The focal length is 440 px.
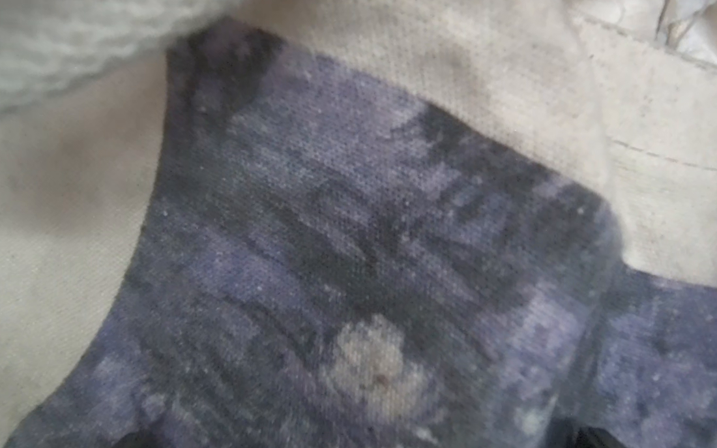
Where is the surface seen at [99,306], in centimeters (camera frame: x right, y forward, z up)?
(-6.3, 10.8, -1.9)

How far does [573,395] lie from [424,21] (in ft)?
0.26

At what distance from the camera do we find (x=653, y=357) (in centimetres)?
10.0

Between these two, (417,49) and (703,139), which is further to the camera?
(703,139)

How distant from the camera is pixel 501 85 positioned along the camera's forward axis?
0.08 m

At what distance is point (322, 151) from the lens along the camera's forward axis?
0.09 m

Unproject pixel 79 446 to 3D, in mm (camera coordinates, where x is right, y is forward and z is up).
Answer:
(-67, 107, -50)

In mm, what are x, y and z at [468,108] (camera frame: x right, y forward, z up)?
(20, 79, 20)

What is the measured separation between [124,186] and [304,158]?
0.155ft

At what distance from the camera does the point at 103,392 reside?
107mm

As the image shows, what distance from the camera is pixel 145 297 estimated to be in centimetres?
10.5

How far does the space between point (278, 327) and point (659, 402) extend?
8.7cm

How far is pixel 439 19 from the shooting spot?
0.07 m

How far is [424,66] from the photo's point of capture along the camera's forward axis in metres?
0.08

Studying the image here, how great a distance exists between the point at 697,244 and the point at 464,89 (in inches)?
2.70

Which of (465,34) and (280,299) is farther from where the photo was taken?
(280,299)

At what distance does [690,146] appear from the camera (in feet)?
0.33

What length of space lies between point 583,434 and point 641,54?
0.264ft

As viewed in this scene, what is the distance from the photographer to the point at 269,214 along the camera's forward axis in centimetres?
9.7

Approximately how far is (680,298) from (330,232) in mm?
82
